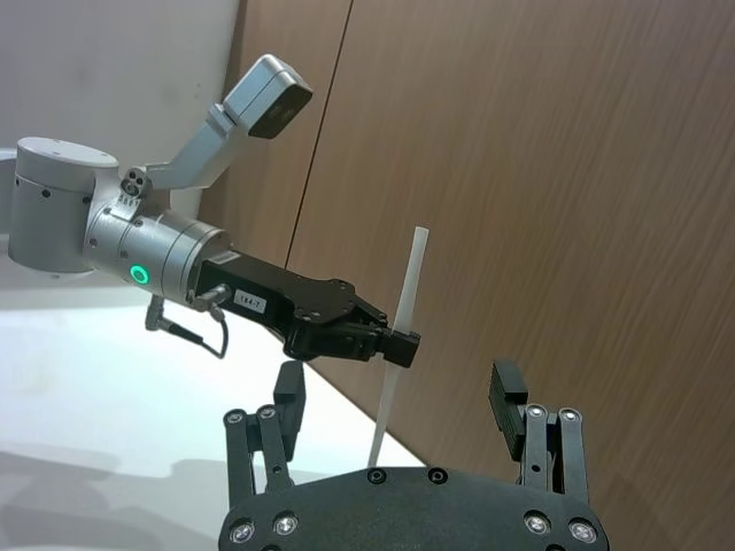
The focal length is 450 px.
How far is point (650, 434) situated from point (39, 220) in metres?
0.522

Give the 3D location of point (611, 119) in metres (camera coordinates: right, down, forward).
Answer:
(0.229, -0.148, 0.424)

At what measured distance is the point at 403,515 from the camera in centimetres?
10.3

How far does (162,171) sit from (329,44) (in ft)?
1.600

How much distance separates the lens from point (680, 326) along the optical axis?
0.385m

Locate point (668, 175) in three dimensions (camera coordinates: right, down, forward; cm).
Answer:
(26.2, -8.9, 39.2)

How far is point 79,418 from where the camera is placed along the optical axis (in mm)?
482

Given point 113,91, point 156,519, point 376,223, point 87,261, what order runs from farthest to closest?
point 113,91 > point 376,223 > point 156,519 > point 87,261

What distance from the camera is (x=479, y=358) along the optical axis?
0.522 metres

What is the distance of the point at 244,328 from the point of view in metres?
0.796

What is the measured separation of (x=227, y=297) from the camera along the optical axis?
0.331m

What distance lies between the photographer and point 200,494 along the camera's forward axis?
0.430 meters

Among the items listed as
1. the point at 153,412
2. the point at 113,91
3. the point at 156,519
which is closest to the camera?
the point at 156,519

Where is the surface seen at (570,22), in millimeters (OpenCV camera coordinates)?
(202, -256, 450)

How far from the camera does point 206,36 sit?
878 millimetres

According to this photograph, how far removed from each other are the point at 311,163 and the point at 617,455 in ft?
1.890

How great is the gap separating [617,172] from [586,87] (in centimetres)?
9.2

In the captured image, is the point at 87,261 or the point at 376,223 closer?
the point at 87,261

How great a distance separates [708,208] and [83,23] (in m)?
0.927

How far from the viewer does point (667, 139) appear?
0.392 metres

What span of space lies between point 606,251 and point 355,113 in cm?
40.6

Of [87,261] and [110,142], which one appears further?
[110,142]

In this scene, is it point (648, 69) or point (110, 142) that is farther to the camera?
point (110, 142)
